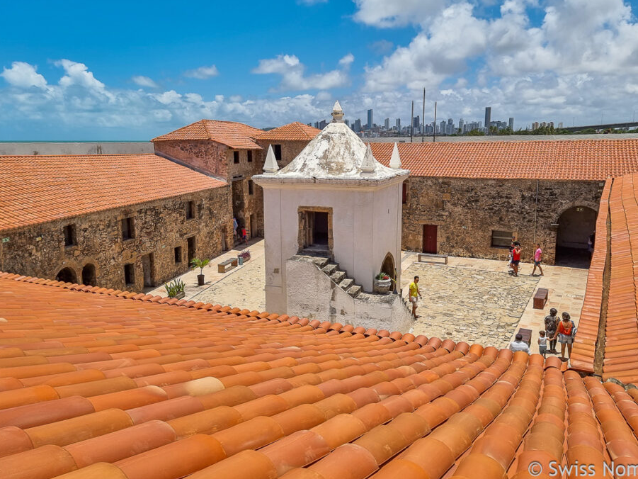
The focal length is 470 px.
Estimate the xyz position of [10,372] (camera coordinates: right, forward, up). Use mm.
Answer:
(-1669, 2569, -720)

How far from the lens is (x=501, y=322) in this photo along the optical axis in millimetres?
14171

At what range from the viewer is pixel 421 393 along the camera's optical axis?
329 centimetres

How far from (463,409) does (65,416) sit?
235 centimetres

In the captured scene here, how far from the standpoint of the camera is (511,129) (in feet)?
247

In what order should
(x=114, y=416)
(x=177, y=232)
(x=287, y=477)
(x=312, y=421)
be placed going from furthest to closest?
(x=177, y=232) → (x=312, y=421) → (x=114, y=416) → (x=287, y=477)

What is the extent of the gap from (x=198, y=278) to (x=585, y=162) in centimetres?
1743

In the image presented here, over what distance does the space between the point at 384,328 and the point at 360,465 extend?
9304 mm

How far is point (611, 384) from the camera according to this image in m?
3.89

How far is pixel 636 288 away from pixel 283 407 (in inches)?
192

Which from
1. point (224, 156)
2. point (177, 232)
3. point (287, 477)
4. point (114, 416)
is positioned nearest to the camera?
point (287, 477)

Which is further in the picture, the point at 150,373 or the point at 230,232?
the point at 230,232

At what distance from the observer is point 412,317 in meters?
14.2

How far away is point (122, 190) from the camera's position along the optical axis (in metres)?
17.1

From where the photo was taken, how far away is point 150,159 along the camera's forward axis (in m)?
22.0

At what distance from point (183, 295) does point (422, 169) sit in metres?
12.9

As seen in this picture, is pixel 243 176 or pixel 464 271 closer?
pixel 464 271

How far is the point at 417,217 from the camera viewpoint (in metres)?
23.3

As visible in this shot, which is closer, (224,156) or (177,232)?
(177,232)

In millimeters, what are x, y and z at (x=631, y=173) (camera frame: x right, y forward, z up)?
(11380, 17016, 2382)

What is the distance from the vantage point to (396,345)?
5.94 m

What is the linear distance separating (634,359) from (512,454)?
2.49 meters

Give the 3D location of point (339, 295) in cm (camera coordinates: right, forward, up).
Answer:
(49, 1132, -135)
